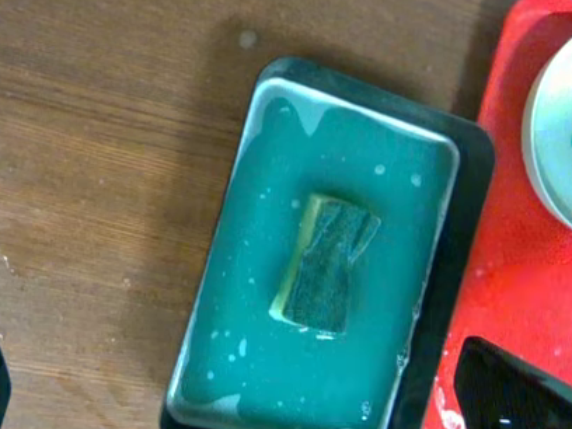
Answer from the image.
Determine whether the sponge @ (325, 262) is positioned at a distance of less than 10 cm from the camera.
Answer: No.
Estimate the distance from the camera to the surface at (260, 97). A rough figure will do.
Answer: 33 cm.
Checking: how far is the sponge @ (325, 262) from the surface at (202, 124)? A rough figure will do.
Answer: 13 cm.
If I'm looking through this camera, how far away is the surface at (393, 321)? A rough figure will do.
Answer: 37 cm.
Calculate the distance from the surface at (393, 321) to the surface at (422, 255). A rough figure will do.
Answer: 6 cm.
depth from camera for the surface at (272, 237)
A rough figure will do.
Answer: 34 cm.
If I'm looking through this camera, how far away is the surface at (202, 174)? A rough figure will do.
Answer: 33 cm.
Camera distance of the surface at (422, 255)? A rough figure will do.
Answer: 37 cm.
